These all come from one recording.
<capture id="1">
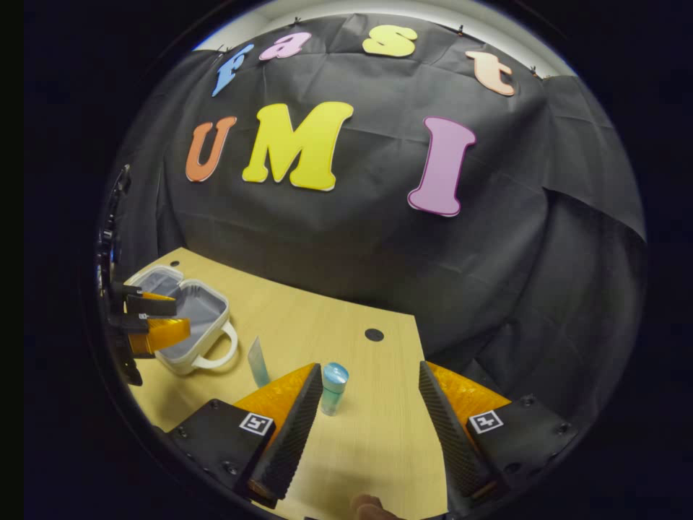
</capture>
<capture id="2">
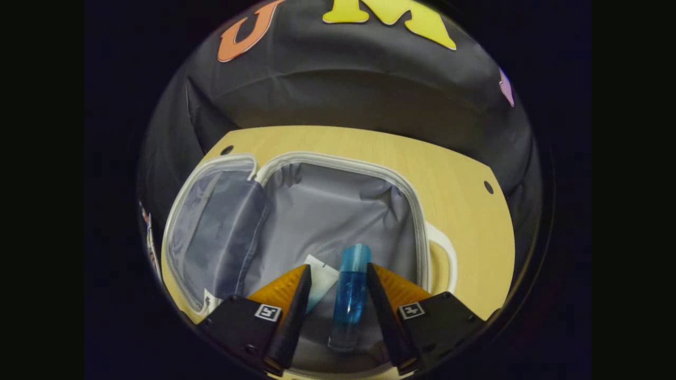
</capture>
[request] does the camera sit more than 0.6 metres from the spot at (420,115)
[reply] no
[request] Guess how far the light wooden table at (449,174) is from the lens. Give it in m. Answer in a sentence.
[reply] I'd estimate 0.339 metres.
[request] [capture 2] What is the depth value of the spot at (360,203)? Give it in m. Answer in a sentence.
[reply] Its depth is about 0.253 metres.
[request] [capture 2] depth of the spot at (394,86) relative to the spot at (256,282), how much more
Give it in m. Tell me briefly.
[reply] Around 0.134 metres, I think.
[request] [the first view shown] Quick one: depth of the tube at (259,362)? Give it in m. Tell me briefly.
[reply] Roughly 0.330 metres.
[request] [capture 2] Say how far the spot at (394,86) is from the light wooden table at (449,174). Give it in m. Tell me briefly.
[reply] 0.281 metres
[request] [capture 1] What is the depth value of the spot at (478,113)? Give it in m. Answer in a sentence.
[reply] That's 0.480 metres.
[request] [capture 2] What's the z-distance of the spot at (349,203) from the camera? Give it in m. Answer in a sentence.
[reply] The camera is 0.253 metres from the spot at (349,203).
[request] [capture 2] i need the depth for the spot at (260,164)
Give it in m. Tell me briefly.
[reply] 0.322 metres or so.
